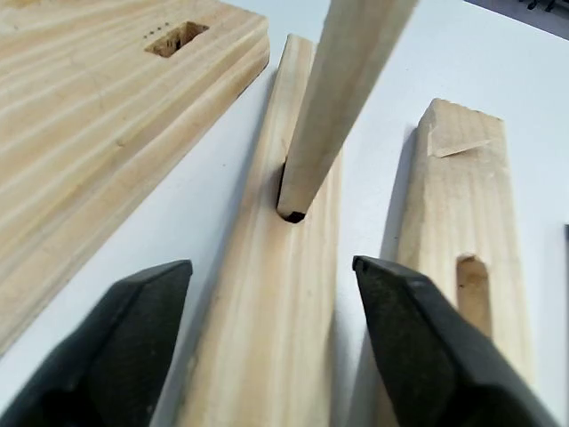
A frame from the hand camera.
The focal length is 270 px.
As far as I can tell, the spot at (412, 249) is 4.4 inches from the camera.
The spot at (313, 318) lies at roughly 3.5 inches from the camera.
The spot at (119, 43) lies at roughly 5.6 inches from the camera.
The z-distance from the camera to the spot at (186, 392) is 3.1 inches.
Looking through the camera, the spot at (511, 318) is about 3.7 inches away.
From the spot at (511, 318) to the spot at (119, 43) it is 8.6 inches.
The camera is separated from the spot at (369, 305) by 3.5 inches.
